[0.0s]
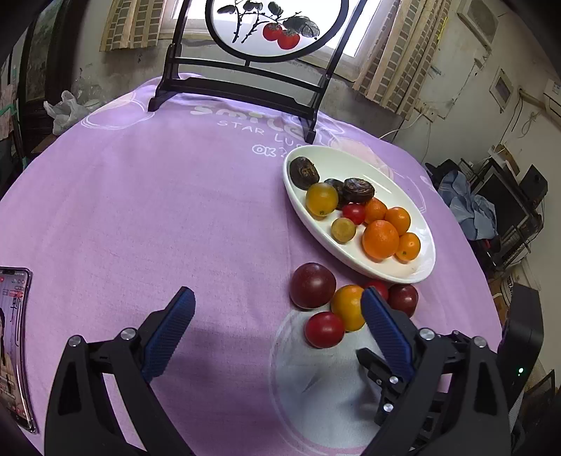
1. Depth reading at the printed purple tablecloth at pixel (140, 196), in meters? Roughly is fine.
0.20
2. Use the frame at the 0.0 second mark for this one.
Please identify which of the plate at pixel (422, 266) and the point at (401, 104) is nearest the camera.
plate at pixel (422, 266)
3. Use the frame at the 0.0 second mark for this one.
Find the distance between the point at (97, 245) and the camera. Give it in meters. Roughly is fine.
0.15
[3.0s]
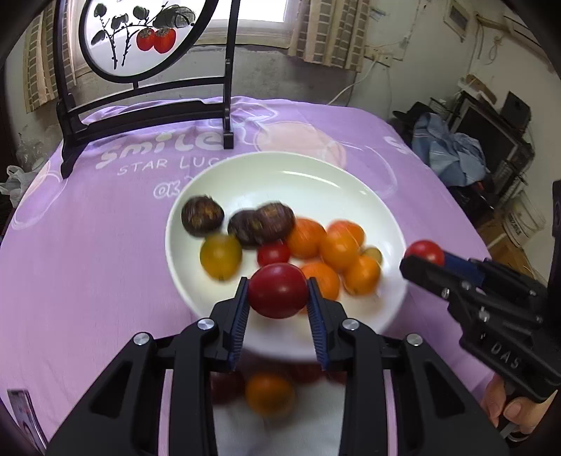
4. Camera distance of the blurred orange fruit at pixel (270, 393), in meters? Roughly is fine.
0.12
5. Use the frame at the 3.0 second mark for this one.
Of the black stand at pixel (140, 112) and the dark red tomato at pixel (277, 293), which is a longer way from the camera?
black stand
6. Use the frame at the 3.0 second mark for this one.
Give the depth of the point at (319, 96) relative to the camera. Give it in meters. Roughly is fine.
0.94
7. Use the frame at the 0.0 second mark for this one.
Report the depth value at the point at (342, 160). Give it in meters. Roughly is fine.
0.35
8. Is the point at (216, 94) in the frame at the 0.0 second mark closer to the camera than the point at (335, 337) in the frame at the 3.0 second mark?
no
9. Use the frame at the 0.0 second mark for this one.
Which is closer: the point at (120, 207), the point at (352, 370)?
point at (352, 370)
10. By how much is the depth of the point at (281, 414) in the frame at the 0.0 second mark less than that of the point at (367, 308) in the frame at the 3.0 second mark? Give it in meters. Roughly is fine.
0.07
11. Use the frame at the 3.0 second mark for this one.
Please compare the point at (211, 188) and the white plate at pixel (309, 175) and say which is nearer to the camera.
point at (211, 188)
